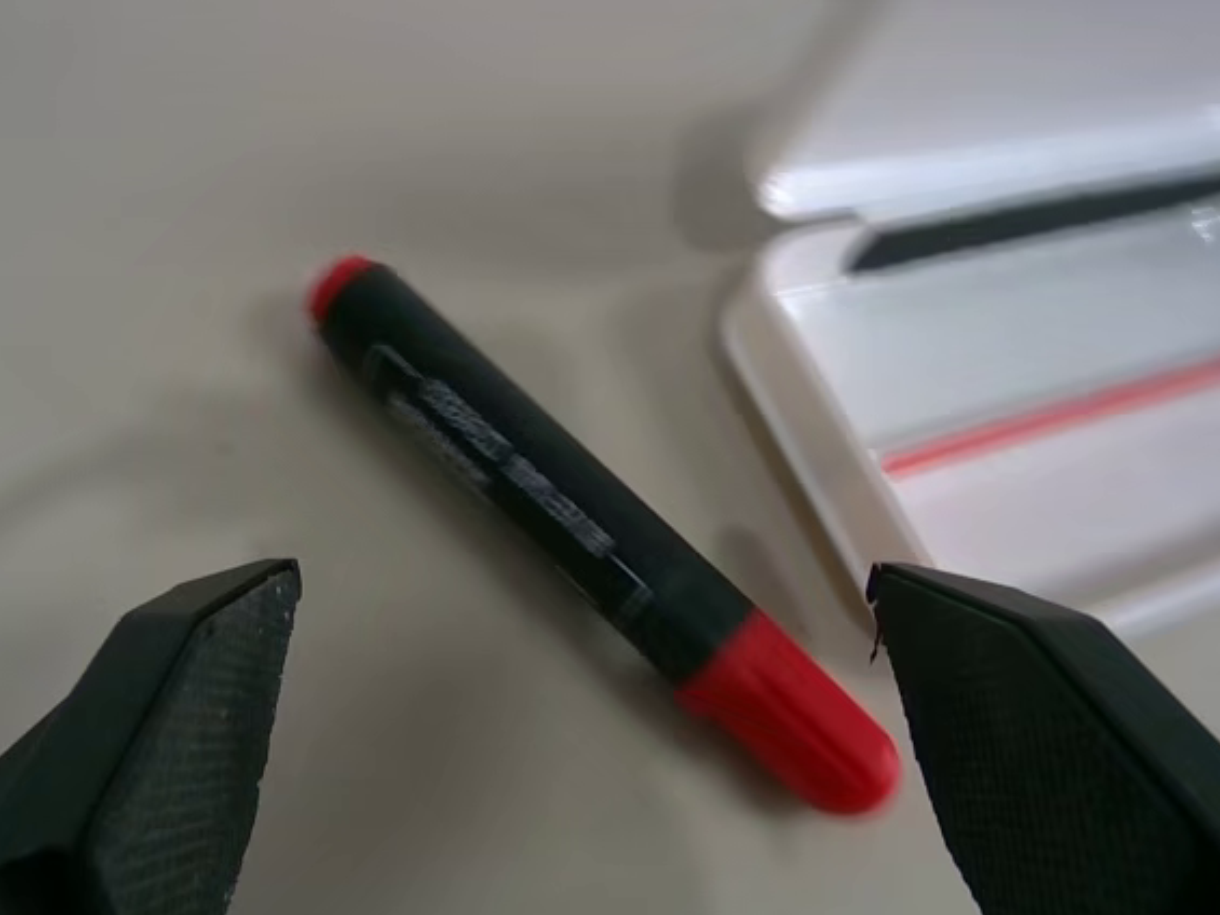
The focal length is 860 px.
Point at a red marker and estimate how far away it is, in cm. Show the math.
Location: (588, 553)
Edges: (568, 576), (640, 499)
Size in pixels = √((640 − 568)² + (576 − 499)²) = 105 px
Physical size ≈ 1.7 cm
Distance from the camera = focal length × physical size ÷ size in pixels = 860 × 1.7 ÷ 105 = 13.9 cm
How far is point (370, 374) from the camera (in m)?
0.145
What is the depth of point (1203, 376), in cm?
18.4
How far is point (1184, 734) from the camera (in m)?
0.063
